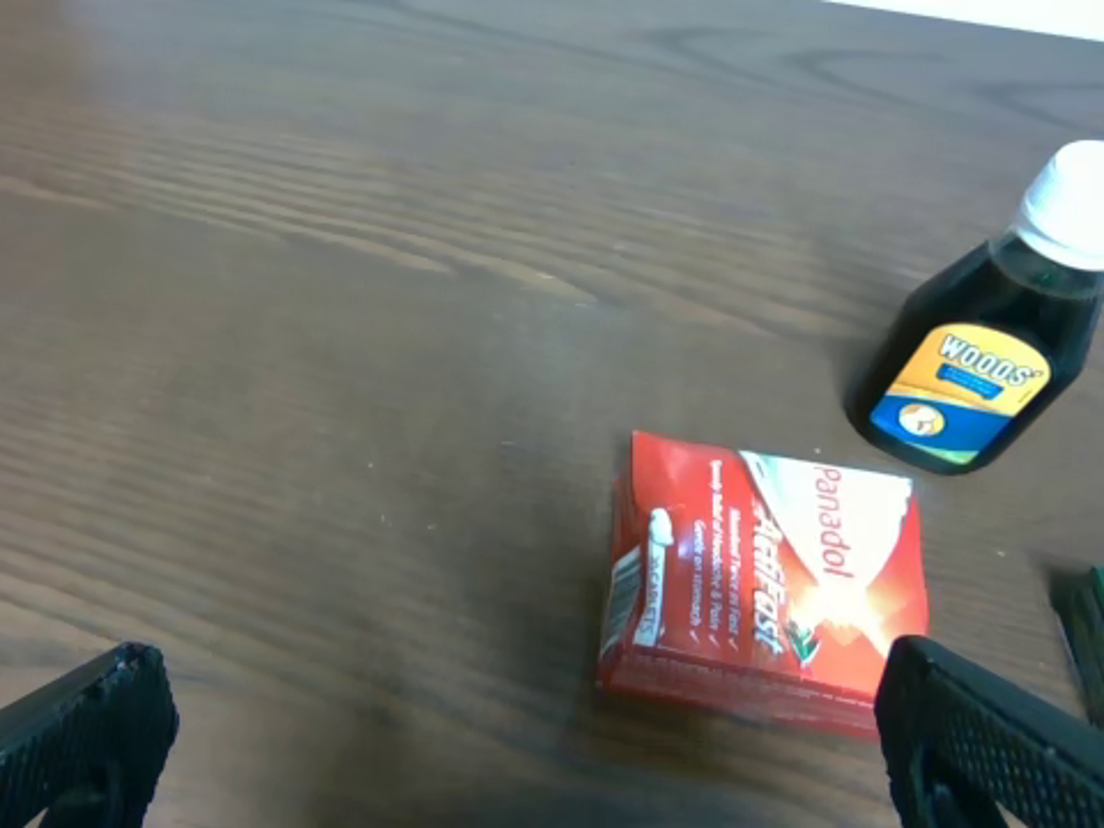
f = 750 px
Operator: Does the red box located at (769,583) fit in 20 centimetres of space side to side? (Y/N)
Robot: Y
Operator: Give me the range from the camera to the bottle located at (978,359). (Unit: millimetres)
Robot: ~222 millimetres
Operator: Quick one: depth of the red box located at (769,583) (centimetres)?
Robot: ~19.7 centimetres
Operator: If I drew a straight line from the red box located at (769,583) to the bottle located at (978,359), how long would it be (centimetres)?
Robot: ~9.8 centimetres
